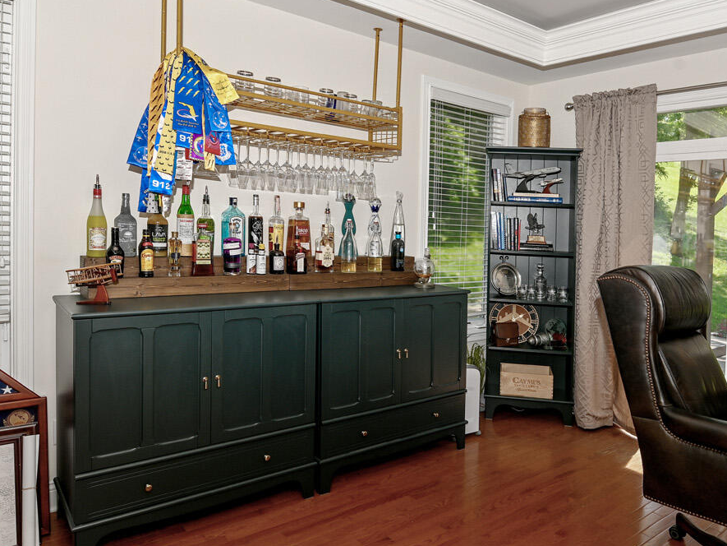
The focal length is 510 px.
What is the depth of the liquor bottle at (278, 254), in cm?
259.2
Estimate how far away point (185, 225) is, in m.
2.397
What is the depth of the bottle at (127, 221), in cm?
221.8
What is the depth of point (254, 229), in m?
2.502
